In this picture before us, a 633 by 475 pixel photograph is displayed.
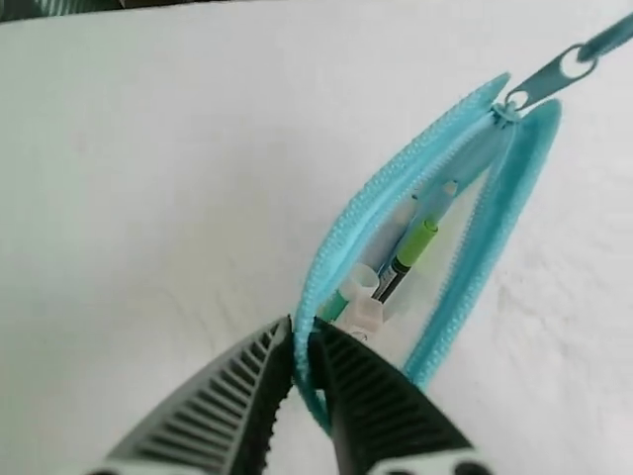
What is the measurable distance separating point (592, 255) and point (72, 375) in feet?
1.335

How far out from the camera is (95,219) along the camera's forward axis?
15.41 inches

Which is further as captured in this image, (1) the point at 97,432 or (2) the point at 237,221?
(2) the point at 237,221

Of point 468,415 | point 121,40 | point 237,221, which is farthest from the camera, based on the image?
point 121,40

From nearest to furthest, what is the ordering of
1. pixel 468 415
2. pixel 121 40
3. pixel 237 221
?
1. pixel 468 415
2. pixel 237 221
3. pixel 121 40

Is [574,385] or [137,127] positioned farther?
[137,127]

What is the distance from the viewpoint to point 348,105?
1.374 ft

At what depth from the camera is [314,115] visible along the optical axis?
1.370ft

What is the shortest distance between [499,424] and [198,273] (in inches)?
9.77

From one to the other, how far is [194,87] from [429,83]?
227 millimetres

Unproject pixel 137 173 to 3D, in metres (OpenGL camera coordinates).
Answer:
(-0.163, 0.060, -0.407)

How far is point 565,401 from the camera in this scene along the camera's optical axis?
30.6 cm

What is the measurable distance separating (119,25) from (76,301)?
30.4 centimetres

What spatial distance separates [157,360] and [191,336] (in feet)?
0.097

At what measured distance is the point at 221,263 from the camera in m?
0.366

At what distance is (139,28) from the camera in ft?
1.565

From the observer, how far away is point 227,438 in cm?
8.6

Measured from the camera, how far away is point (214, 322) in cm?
34.7

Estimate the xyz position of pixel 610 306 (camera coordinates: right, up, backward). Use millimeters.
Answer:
(215, -49, -329)

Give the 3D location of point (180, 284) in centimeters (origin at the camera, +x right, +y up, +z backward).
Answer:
(-11.1, -3.6, -36.2)

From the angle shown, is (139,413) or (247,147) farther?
(247,147)

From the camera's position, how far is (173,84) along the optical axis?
0.444 meters

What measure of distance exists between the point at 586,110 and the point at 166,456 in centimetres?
44.1
